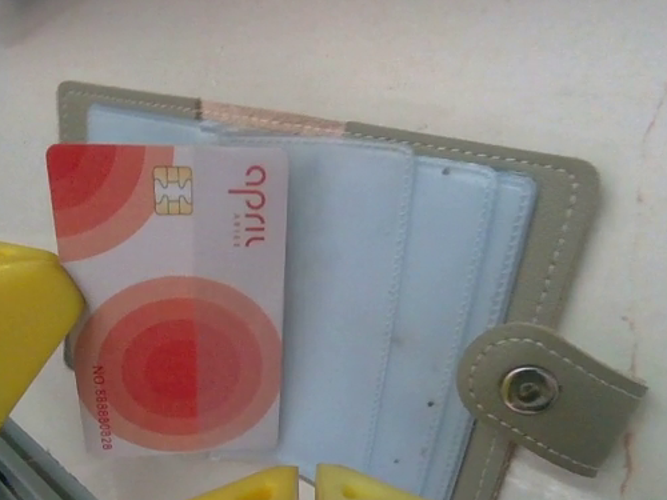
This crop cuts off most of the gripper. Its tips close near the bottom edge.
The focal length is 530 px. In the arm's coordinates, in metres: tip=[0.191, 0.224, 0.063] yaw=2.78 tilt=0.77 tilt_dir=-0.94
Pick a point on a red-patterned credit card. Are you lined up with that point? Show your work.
Red-patterned credit card: pixel (171, 231)
Where the gripper would land if lowered vertically: (423, 430)
Gap right in the picture ≈ -0.047 m
Gap up in the picture ≈ 0.048 m
Picture right, in the arm's axes = (cos(yaw), sin(yaw)) = (cos(2.78), sin(2.78)) = (-0.935, 0.354)
Picture up, in the arm's axes = (-sin(yaw), cos(yaw)) = (-0.354, -0.935)
Move = gap right × picture right + gap up × picture up = -0.047 × (-0.935, 0.354) + 0.048 × (-0.354, -0.935) = (0.027, -0.062) m
Goal = tip + move = (0.191, 0.224) + (0.027, -0.062) = (0.218, 0.162) m
Length of the move = √(0.027² + (-0.062)²) = 0.068 m
Lined up (within 0.02 m)? 0.068 ≥ 0.02, so no
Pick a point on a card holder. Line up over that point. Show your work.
Card holder: pixel (472, 254)
Where the gripper would land if lowered vertically: (423, 430)
Gap right in the picture ≈ 0.012 m
Gap up in the picture ≈ 0.043 m
Picture right, in the arm's axes = (cos(yaw), sin(yaw)) = (cos(2.78), sin(2.78)) = (-0.935, 0.354)
Picture up, in the arm's axes = (-sin(yaw), cos(yaw)) = (-0.354, -0.935)
Move = gap right × picture right + gap up × picture up = 0.012 × (-0.935, 0.354) + 0.043 × (-0.354, -0.935) = (-0.026, -0.036) m
Goal = tip + move = (0.191, 0.224) + (-0.026, -0.036) = (0.165, 0.188) m
Length of the move = √((-0.026)² + (-0.036)²) = 0.044 m
Lined up before the move (within 0.02 m)? 0.044 ≥ 0.02, so no
